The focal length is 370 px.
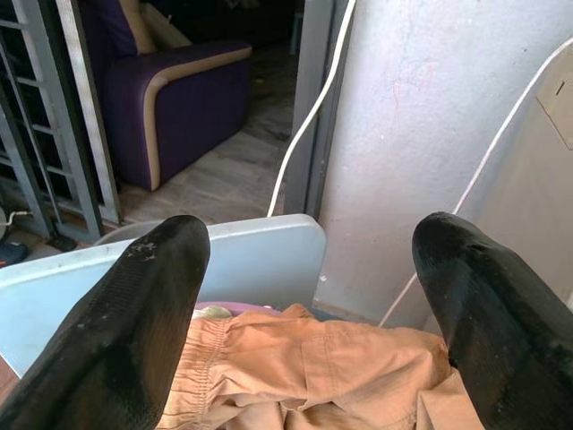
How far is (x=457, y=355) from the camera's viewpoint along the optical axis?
79mm

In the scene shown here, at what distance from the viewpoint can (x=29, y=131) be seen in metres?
1.009

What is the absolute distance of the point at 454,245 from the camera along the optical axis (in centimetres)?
8.1

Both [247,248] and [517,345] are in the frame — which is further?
[247,248]

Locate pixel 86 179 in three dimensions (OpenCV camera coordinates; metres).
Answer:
(-0.598, -0.095, 1.052)

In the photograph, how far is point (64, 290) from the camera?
349mm

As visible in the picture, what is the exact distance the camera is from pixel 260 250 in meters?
0.426

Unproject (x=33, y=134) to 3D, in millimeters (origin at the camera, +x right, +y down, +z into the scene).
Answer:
(-729, -218, 1018)

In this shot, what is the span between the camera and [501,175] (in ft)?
2.224

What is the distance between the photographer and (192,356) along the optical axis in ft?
0.857

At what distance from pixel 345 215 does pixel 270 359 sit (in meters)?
0.629

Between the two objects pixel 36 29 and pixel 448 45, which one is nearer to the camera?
pixel 448 45

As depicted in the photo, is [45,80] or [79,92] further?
[79,92]

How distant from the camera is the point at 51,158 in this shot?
3.581 ft

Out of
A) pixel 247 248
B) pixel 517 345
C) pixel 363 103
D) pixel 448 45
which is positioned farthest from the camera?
pixel 363 103

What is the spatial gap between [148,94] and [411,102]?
36.92 inches

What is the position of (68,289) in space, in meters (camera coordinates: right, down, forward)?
(-0.218, 0.076, 0.351)

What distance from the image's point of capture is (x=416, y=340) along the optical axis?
27.6 cm

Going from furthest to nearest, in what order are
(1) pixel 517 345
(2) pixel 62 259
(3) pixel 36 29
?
(3) pixel 36 29 > (2) pixel 62 259 > (1) pixel 517 345

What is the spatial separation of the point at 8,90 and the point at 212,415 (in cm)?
108.7

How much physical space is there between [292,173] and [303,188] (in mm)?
42

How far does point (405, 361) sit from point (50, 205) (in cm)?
125.7

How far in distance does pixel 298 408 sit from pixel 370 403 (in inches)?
2.10
